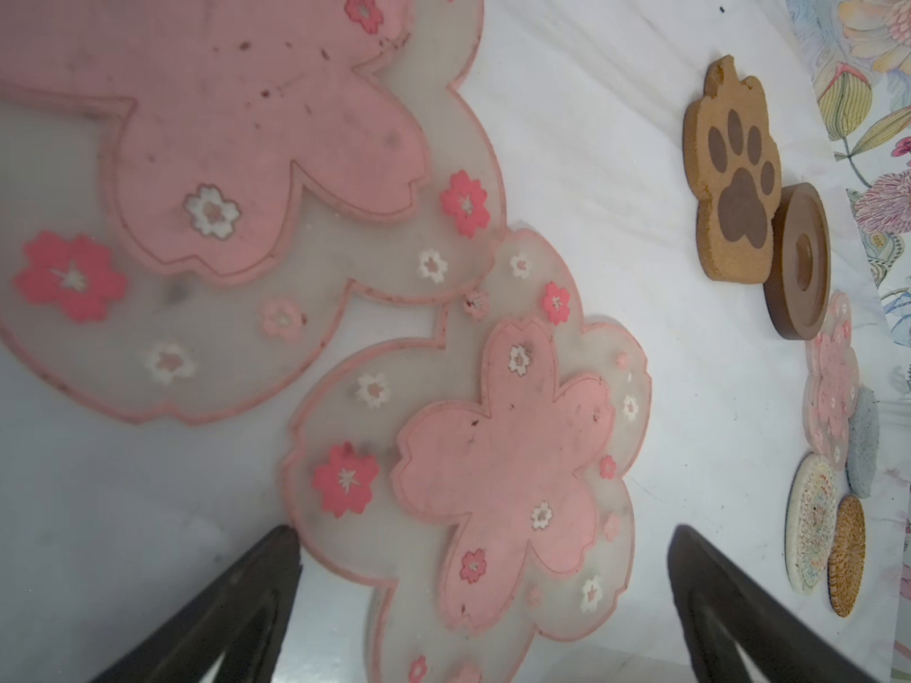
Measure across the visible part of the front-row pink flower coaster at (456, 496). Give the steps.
Actual span ≈ 14.5 cm
Edges: (357, 581), (646, 359)
Span in the image = √((646 − 357)² + (581 − 359)²) = 364 px
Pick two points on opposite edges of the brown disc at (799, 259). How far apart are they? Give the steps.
Actual span ≈ 11.0 cm
Edges: (789, 339), (810, 185)
Span in the image = √((810 − 789)² + (339 − 185)²) = 155 px
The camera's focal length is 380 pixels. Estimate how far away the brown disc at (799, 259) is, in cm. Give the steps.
Distance = focal length × actual span ÷ span in the image = 380 × 11.0 ÷ 155 = 27.0 cm
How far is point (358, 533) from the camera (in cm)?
10.6
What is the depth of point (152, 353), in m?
0.08
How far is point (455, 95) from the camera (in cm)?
12.3
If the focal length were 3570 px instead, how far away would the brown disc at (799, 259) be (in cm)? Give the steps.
Distance = focal length × actual span ÷ span in the image = 3570 × 11.0 ÷ 155 = 253.4 cm
